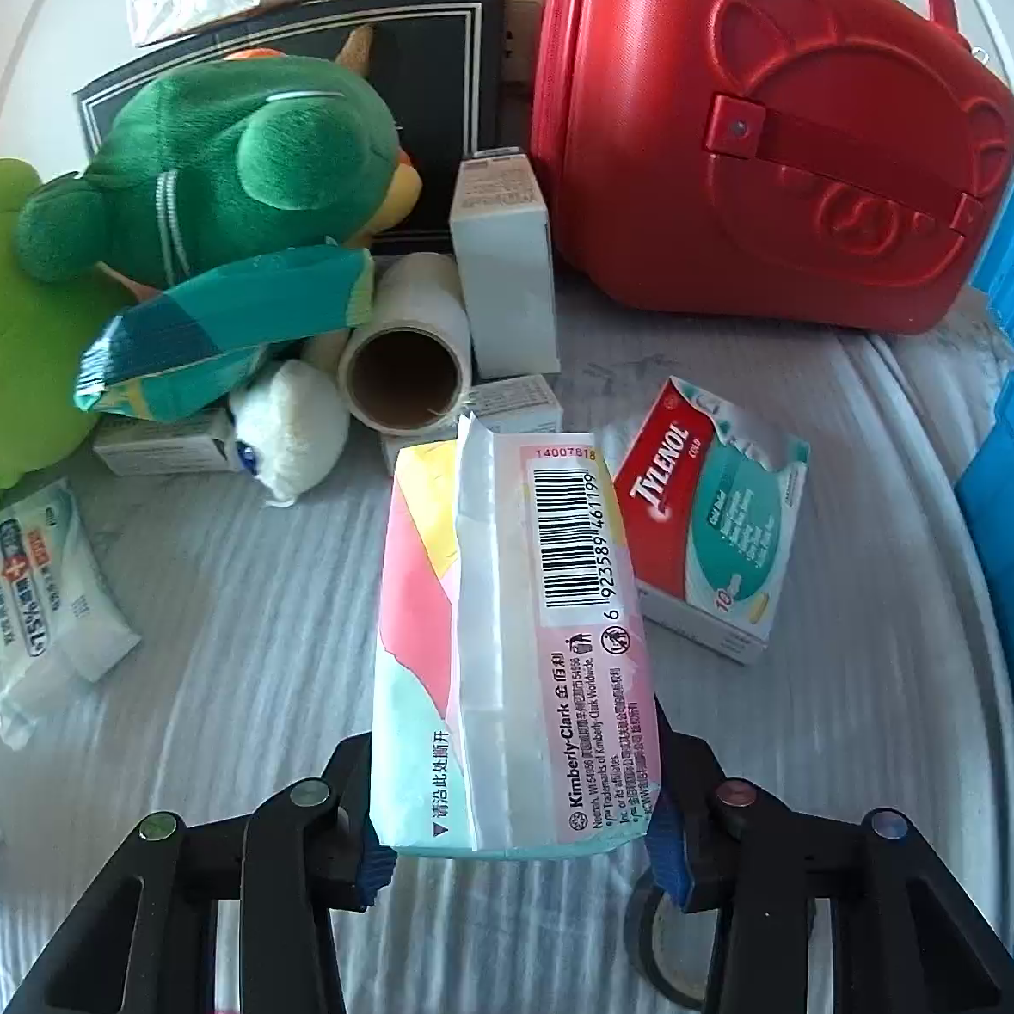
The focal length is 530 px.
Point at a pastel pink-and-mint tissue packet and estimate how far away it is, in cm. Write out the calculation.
Location: (509, 646)
Edge pixels: (377, 637), (644, 641)
Apparent size = sqrt((644 - 377)^2 + (641 - 637)^2) = 267 px
True size: about 4.2 cm
Distance = focal length * true size / apparent size = 530 * 4.2 / 267 = 8.3 cm
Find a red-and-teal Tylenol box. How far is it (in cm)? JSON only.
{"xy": [715, 517], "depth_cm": 17.8}
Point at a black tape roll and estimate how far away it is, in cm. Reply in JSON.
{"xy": [654, 934], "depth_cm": 11.2}
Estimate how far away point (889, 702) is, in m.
0.161
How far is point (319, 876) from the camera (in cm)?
6.2
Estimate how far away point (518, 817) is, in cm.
6.7
